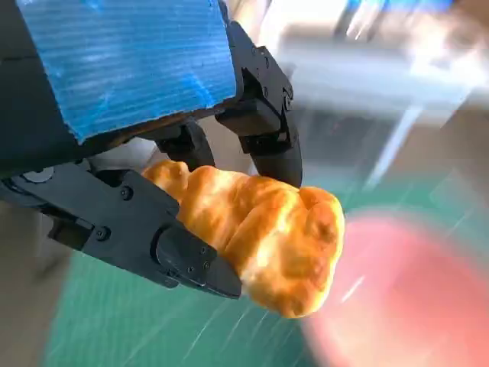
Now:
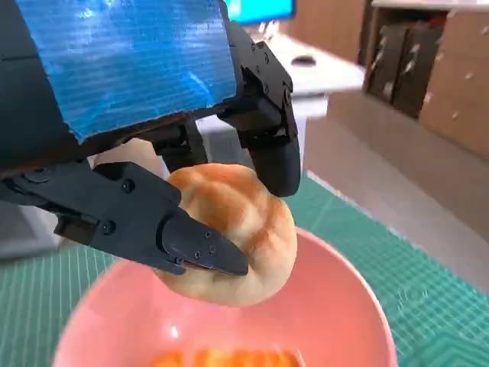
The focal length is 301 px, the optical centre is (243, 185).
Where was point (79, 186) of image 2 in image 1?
on the gripper
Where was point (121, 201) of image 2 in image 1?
on the gripper
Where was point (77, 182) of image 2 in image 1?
on the gripper
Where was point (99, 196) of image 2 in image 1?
on the gripper
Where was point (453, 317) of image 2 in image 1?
out of view
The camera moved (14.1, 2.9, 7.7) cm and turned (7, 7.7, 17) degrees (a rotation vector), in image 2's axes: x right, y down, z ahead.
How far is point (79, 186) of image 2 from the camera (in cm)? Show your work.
Same point in image 1: it moves with the camera, so can't triangulate
Estimated depth ≈ 7.7 cm
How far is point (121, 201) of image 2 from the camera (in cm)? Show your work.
Same point in image 1: it moves with the camera, so can't triangulate
Estimated depth ≈ 8.9 cm
